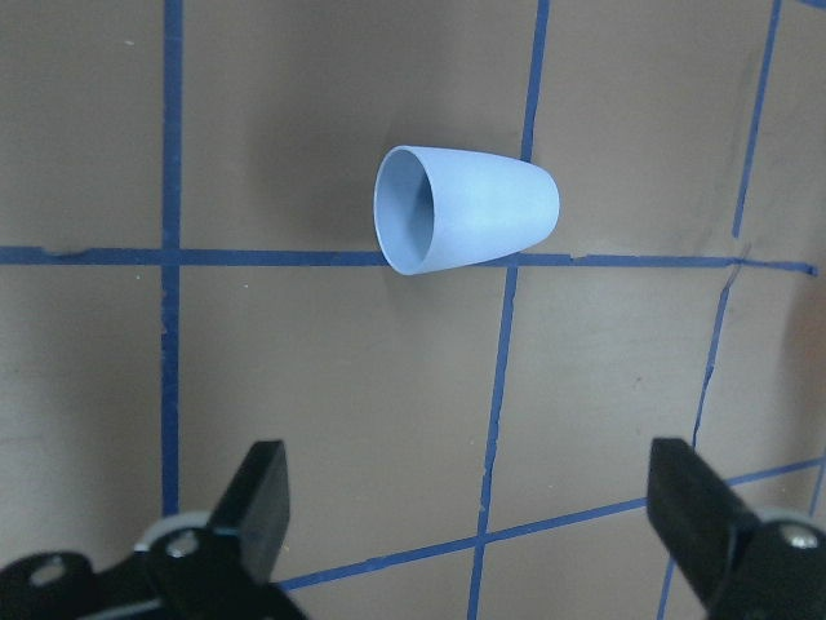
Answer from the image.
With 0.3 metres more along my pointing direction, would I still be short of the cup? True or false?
False
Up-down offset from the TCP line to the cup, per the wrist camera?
Up 0.056 metres
